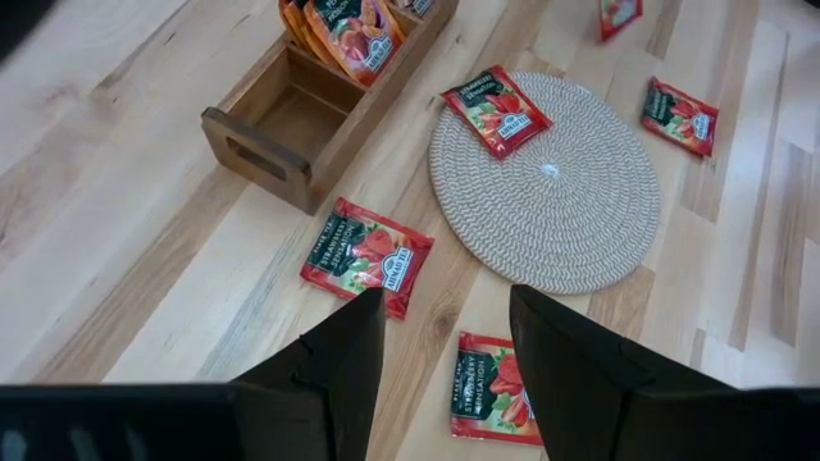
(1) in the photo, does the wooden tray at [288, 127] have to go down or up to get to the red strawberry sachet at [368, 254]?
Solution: down
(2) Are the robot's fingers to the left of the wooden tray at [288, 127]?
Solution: no
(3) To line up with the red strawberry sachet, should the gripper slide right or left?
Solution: left
